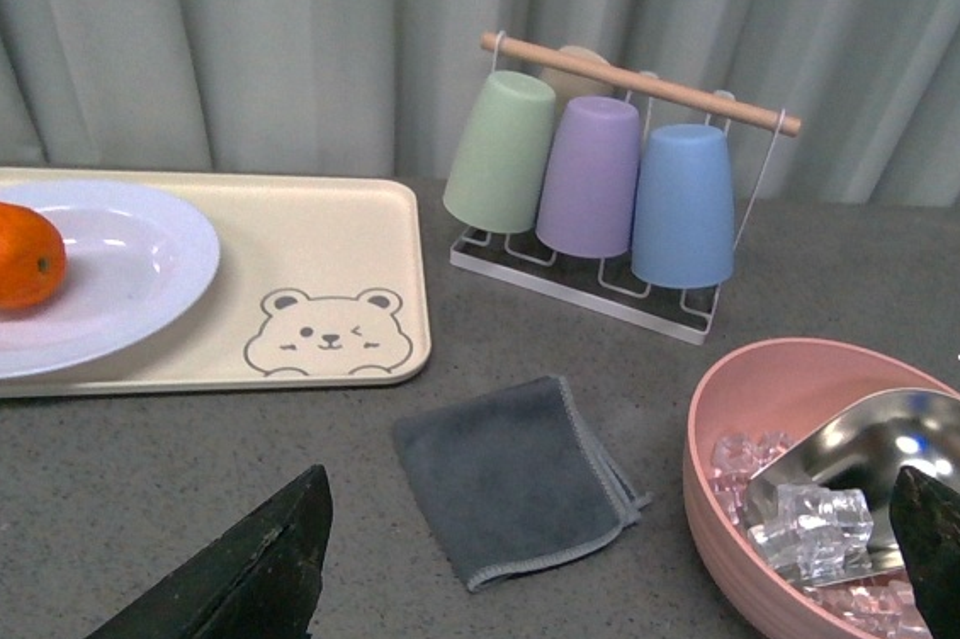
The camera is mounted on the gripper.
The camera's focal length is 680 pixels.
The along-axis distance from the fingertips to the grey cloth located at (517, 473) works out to 24.3 cm.
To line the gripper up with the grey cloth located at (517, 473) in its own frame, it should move 2.4 cm left and 21.7 cm down.
